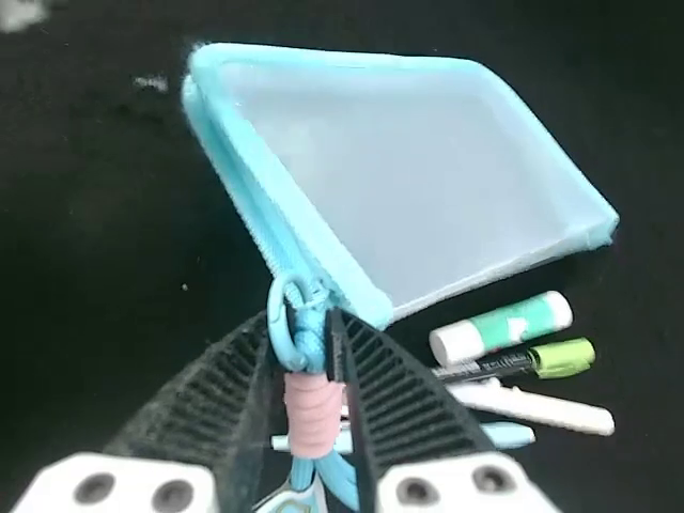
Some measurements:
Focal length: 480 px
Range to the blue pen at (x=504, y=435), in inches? In this image, the depth of the blue pen at (x=504, y=435) is roughly 10.7 inches.
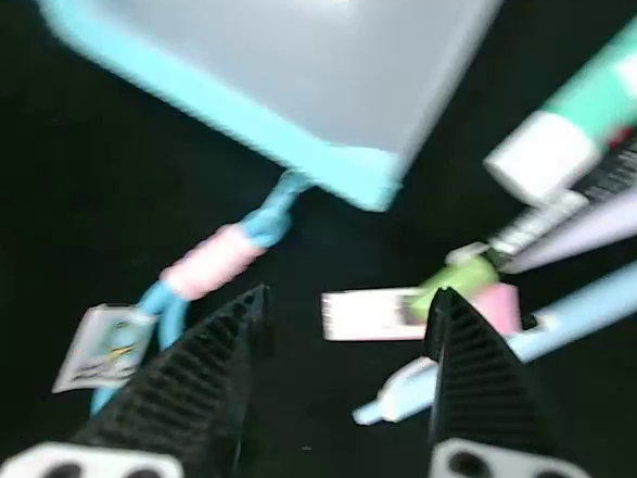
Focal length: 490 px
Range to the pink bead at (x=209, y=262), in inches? In this image, the depth of the pink bead at (x=209, y=262) is roughly 7.0 inches.
